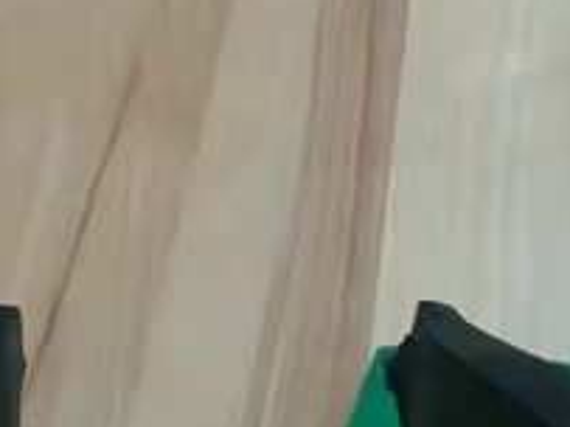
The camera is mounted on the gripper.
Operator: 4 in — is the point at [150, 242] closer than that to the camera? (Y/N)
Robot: N.
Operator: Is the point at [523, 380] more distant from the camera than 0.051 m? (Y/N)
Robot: Y.
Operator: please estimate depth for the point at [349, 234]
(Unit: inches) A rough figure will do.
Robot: About 8 in.
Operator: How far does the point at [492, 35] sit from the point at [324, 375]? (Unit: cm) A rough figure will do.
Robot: About 9 cm.
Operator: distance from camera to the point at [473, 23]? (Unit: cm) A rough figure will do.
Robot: About 21 cm.
